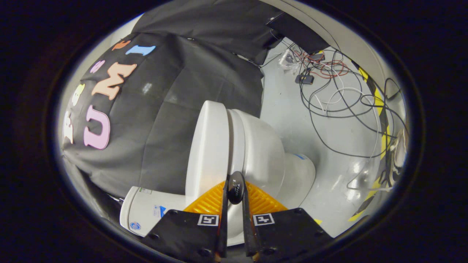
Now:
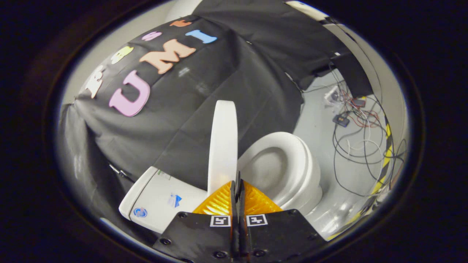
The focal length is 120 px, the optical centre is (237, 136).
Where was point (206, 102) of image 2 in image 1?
[161, 110]
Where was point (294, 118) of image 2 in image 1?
[258, 94]
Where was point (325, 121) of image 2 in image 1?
[288, 85]
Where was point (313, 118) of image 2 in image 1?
[277, 88]
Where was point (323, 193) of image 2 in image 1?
[316, 165]
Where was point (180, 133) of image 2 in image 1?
[148, 147]
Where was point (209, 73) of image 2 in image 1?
[155, 81]
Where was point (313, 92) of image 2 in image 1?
[270, 63]
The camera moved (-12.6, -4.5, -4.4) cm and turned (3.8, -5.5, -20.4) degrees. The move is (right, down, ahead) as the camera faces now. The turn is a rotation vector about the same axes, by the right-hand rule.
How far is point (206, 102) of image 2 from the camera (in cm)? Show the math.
Same point in image 1: (161, 110)
Lens distortion: too large to triangulate
Estimated depth ≈ 69.3 cm
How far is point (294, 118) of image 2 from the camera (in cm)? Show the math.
Same point in image 1: (258, 94)
Lens distortion: too large to triangulate
Estimated depth ≈ 94.0 cm
